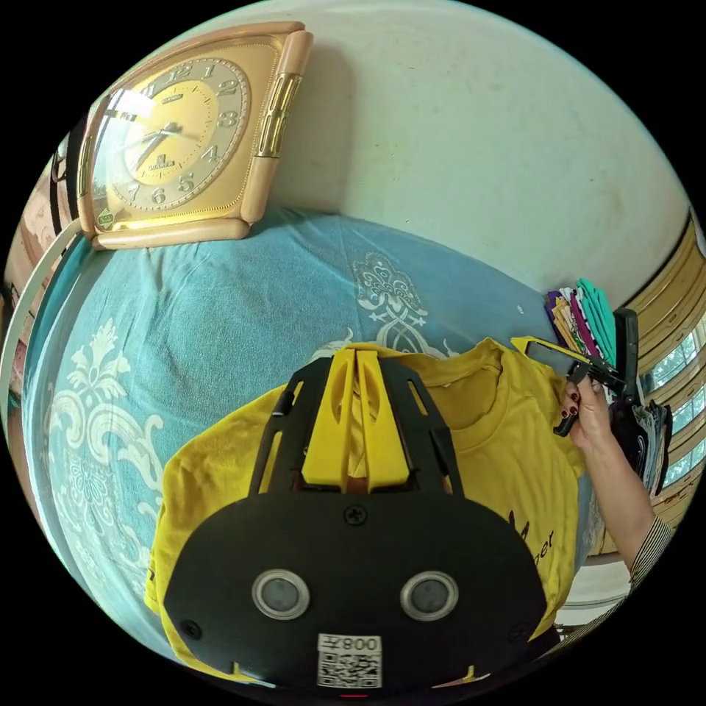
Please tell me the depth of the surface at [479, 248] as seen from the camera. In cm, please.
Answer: It's 47.9 centimeters away.
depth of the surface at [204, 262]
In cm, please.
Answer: It's about 23.5 centimeters away.
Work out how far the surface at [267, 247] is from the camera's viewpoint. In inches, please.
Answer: 10.9 inches or so.
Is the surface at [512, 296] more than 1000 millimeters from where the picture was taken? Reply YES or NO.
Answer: NO
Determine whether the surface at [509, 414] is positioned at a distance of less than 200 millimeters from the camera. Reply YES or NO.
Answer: NO
